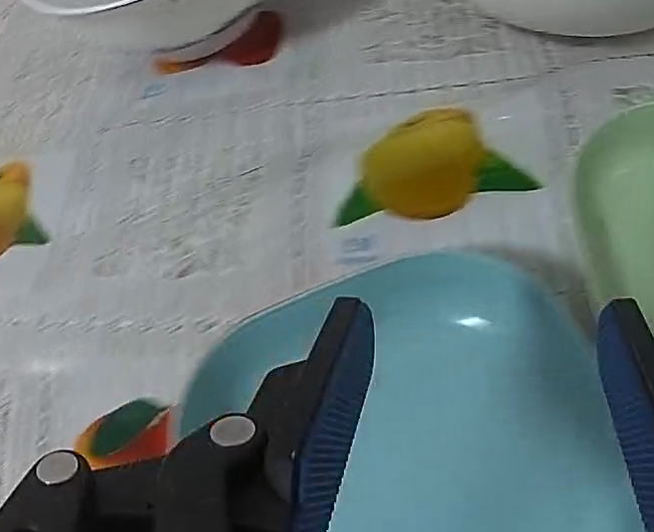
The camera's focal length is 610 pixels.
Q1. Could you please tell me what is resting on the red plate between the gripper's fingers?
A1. The plate between the gripper's fingers is actually light blue, and it looks empty.

Q2. How far away does the blue square plate @ 456,503 sit from the point where this was shot? Reply in plain English.
A2. Its depth is about 19.2 centimeters.

Q3. Work out how far the point at 273,450 is from the camera's viewpoint. Reply in plain English.
A3. Looks like 8.3 centimeters.

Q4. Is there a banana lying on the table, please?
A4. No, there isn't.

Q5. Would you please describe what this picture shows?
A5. A black and blue gripper is positioned over a light blue dish on a pale tablecloth printed with fruit and text, with part of a green dish at the right and white dishware at the top.

